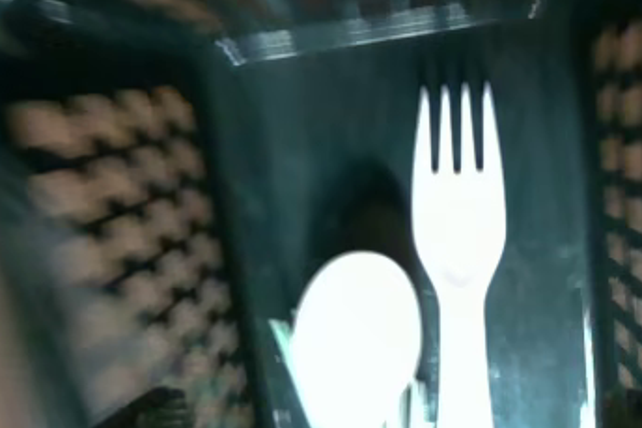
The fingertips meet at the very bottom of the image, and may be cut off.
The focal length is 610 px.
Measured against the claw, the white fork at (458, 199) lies right.
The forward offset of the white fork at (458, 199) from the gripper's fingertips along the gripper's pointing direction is 3.1 inches.
